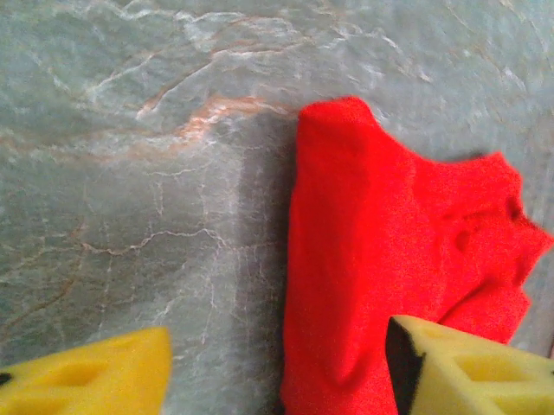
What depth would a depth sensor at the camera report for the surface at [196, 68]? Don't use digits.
Four inches.
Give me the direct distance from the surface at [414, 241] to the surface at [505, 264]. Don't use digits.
Four inches.
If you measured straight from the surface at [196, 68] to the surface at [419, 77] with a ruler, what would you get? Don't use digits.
Five inches.
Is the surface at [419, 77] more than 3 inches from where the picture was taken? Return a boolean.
True
